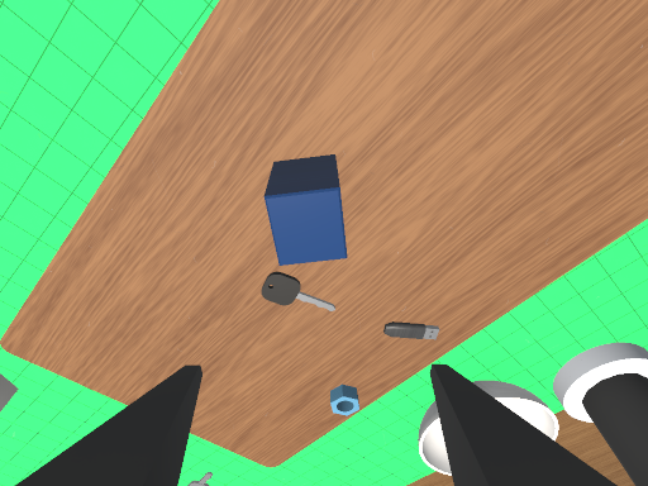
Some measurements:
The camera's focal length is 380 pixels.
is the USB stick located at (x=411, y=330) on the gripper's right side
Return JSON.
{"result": true}
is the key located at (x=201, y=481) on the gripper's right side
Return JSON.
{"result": false}
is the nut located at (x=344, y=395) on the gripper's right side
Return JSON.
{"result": true}
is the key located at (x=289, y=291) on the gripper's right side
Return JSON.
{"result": false}
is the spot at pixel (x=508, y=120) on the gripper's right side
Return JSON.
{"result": true}
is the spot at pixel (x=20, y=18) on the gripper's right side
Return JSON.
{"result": false}
